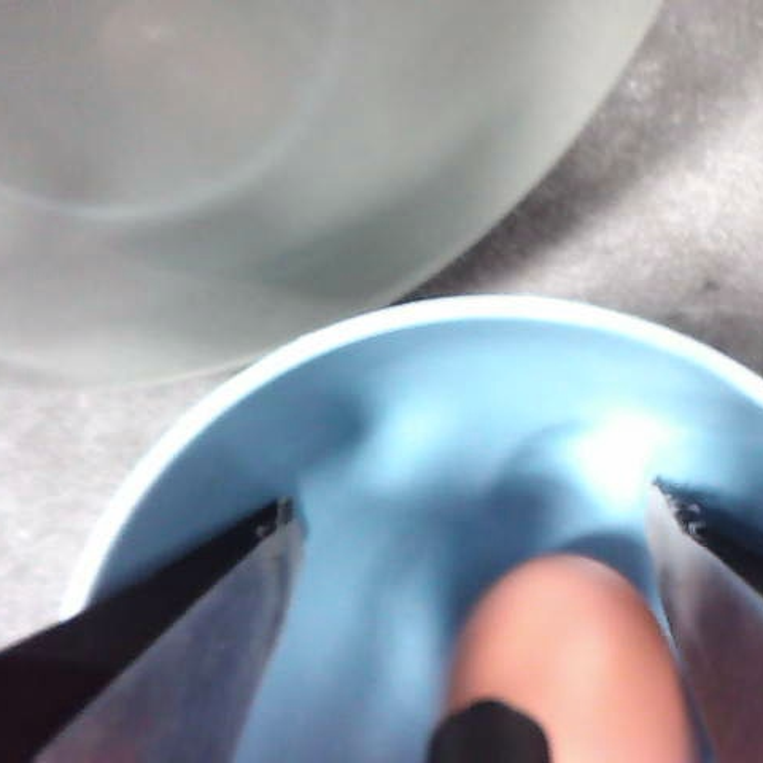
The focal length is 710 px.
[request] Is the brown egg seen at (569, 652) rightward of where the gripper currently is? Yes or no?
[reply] Yes.
